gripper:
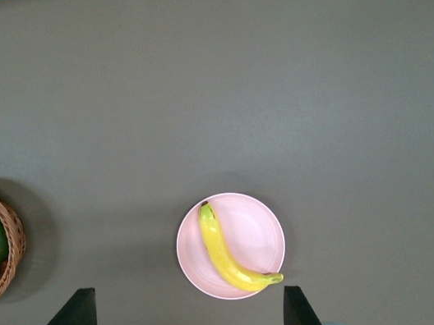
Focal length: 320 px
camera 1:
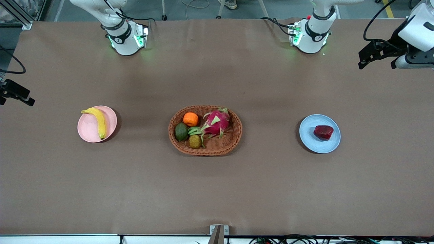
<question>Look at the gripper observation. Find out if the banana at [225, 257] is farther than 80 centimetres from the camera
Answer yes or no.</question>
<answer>No</answer>
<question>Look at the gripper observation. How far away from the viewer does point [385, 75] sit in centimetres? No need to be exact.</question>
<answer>The depth is 59 centimetres.</answer>
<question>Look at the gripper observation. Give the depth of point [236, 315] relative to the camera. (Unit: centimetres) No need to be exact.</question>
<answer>59 centimetres.</answer>
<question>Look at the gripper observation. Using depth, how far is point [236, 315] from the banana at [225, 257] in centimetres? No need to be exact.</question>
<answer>approx 13 centimetres</answer>
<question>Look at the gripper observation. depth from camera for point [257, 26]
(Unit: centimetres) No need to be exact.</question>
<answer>Estimated at 59 centimetres.</answer>
